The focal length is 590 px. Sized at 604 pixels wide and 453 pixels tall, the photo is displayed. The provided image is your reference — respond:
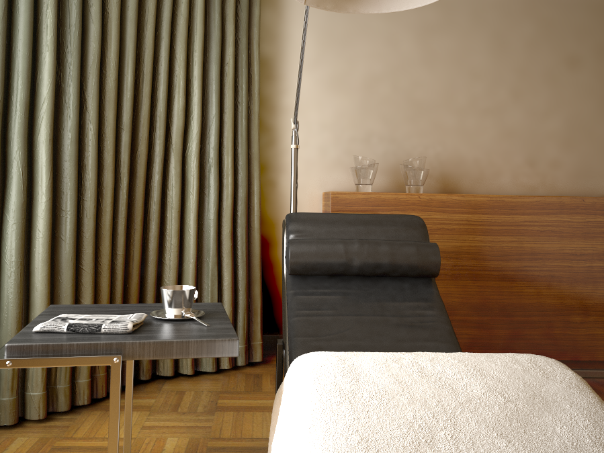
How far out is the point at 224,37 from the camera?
9.67 feet

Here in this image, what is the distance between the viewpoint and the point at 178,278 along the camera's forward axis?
2.90 meters

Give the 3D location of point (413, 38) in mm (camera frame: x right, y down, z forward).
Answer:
(648, -1087, 3366)

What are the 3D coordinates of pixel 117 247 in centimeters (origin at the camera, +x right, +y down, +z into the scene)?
(-79, 9, 256)

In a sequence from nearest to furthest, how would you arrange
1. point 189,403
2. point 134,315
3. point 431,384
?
point 431,384 → point 134,315 → point 189,403

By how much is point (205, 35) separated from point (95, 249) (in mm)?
1185

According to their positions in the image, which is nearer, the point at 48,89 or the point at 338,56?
the point at 48,89

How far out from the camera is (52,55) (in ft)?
7.28

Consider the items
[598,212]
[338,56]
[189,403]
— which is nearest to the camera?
[189,403]

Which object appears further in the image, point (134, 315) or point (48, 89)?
point (48, 89)

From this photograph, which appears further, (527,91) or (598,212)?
(527,91)

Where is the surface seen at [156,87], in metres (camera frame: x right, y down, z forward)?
(-0.68, -0.64, 2.69)

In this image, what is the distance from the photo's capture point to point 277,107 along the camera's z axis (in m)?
3.33

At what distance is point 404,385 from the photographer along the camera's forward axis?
3.92ft

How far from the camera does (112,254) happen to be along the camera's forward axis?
8.42ft

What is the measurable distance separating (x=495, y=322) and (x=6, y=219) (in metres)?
2.26

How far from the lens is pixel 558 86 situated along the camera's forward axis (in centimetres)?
343

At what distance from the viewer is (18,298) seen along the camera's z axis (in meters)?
2.19

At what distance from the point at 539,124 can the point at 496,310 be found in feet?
3.84

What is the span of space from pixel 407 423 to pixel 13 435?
1656 millimetres

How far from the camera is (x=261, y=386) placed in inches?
110

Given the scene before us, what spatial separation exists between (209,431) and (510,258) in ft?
5.50

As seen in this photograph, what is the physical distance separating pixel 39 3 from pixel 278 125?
1462 mm
